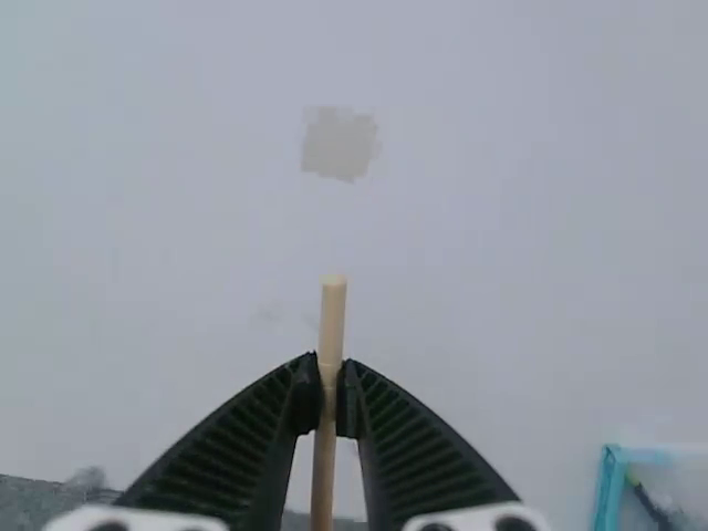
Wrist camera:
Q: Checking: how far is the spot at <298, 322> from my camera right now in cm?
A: Maybe 33.5cm.
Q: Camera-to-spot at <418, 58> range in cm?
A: Estimated at 30.2cm.
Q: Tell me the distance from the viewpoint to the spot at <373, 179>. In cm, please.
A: Roughly 31.6cm.
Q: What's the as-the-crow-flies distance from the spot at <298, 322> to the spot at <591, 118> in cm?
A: Roughly 22.1cm in a straight line.
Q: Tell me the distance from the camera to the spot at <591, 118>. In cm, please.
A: Close to 30.0cm.
